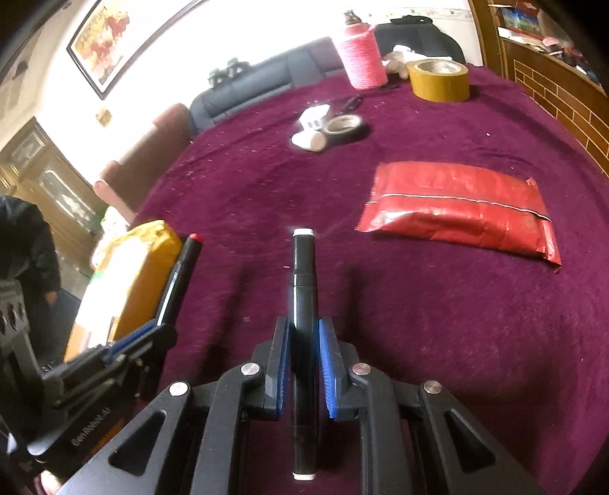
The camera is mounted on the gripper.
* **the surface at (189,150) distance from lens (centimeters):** 58.7
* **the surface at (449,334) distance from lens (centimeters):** 11.9
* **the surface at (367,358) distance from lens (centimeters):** 13.4
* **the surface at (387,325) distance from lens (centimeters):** 14.0
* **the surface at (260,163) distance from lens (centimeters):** 32.8
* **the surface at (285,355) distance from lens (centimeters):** 9.2
